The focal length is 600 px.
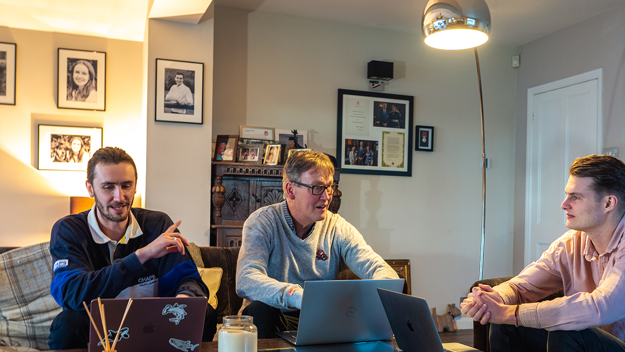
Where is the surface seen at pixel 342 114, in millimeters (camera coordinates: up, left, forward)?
(527, -267, 5198)

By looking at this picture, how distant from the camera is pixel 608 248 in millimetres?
1892

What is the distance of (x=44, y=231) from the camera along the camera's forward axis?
201 inches

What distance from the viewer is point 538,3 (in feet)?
14.9

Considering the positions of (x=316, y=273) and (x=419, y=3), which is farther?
(x=419, y=3)

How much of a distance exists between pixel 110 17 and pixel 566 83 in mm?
3793

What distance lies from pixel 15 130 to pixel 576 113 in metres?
4.59

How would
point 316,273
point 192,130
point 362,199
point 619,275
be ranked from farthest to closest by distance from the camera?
point 362,199 > point 192,130 > point 316,273 > point 619,275

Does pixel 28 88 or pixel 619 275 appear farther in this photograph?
pixel 28 88

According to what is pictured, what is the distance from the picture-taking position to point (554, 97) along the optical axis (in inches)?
204

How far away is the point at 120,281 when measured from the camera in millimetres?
2006

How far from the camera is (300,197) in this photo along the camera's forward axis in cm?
242

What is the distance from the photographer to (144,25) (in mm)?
5064

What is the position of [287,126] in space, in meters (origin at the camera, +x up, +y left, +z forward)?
(0.41, 0.20, 5.08)

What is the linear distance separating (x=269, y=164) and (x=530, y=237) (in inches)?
98.6

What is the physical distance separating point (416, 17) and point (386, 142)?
1.09 metres

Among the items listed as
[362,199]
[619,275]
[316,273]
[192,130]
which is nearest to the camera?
[619,275]

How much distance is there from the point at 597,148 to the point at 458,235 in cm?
147

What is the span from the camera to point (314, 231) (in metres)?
2.52

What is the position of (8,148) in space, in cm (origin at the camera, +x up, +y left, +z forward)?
(22, 243, 507)

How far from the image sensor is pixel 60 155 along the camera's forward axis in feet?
17.0

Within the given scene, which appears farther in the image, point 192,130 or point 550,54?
point 550,54

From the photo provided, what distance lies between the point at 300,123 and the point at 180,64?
1.14 meters
